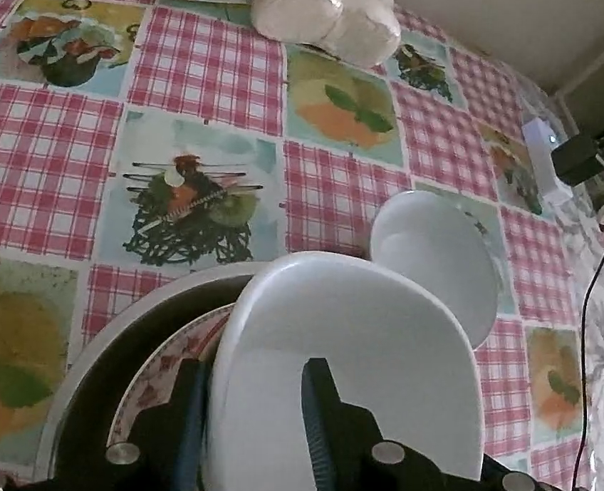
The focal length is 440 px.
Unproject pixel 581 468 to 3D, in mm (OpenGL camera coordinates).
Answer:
(312, -233, -357)

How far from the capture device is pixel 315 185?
330 millimetres

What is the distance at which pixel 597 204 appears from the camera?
0.594 metres

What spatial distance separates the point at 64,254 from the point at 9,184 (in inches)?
2.40

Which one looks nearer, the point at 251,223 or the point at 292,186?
the point at 251,223

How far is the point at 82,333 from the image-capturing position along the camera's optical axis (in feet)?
0.707

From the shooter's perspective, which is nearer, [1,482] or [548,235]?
[1,482]

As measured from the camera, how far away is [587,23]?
0.569 meters

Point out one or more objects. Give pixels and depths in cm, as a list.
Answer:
- white bowl (400, 375): 17.1 cm

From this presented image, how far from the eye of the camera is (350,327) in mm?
165

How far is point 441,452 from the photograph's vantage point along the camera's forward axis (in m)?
0.155

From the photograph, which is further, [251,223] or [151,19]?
[151,19]

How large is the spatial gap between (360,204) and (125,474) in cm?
29.5

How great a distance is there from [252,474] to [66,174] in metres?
0.215

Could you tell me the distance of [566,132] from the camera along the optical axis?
0.640 meters

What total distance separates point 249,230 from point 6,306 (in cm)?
16.1

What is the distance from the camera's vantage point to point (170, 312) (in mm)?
190

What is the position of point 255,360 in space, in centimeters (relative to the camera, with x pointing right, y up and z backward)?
(-1.6, -4.0, -14.8)
